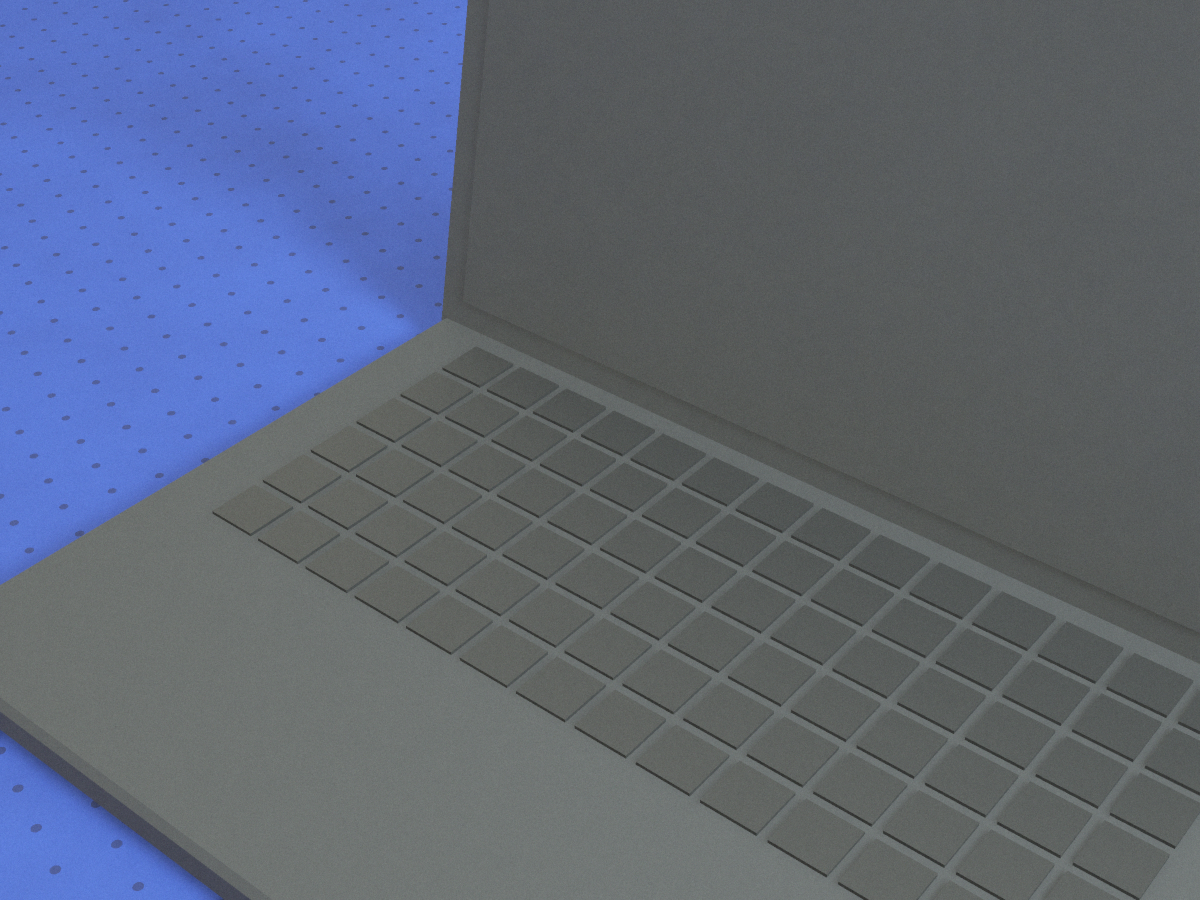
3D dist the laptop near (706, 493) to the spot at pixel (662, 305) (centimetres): 6.0
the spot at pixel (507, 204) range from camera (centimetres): 53.9
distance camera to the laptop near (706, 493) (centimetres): 49.5
